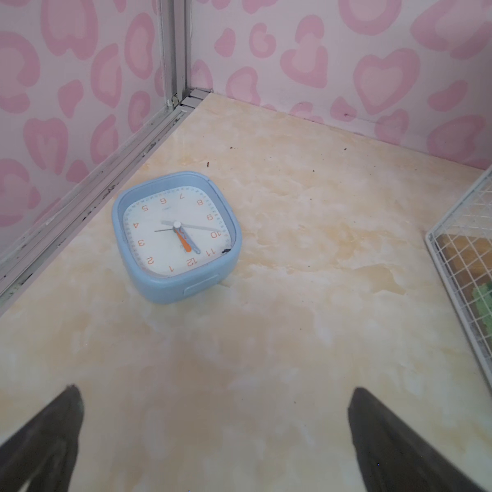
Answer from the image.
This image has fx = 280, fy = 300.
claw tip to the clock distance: 5.1 inches
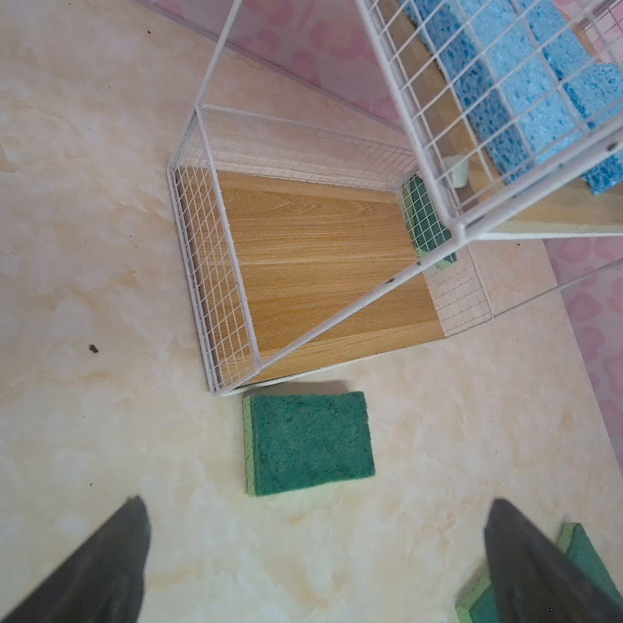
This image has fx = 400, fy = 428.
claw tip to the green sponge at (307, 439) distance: 9.3 inches
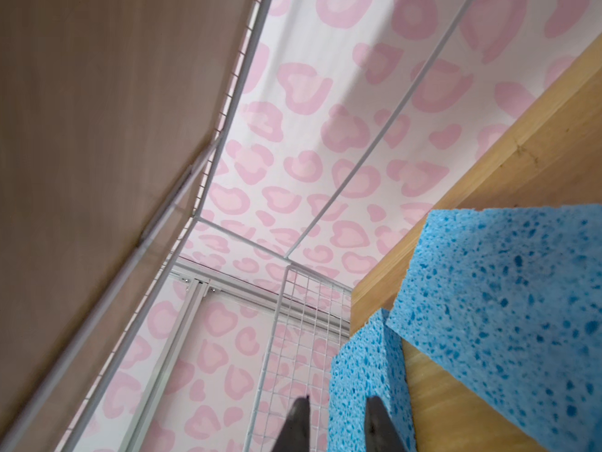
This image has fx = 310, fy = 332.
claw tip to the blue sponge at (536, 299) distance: 3.3 inches
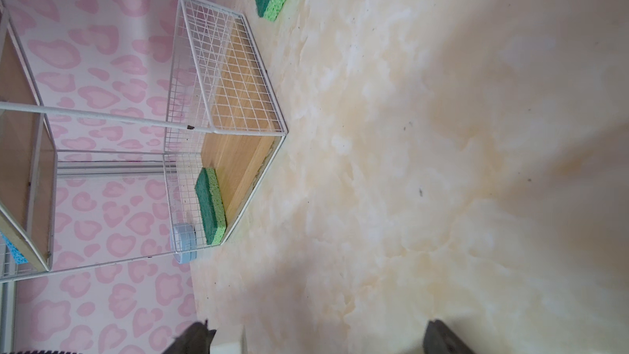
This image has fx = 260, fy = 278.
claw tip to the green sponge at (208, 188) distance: 16.3 inches
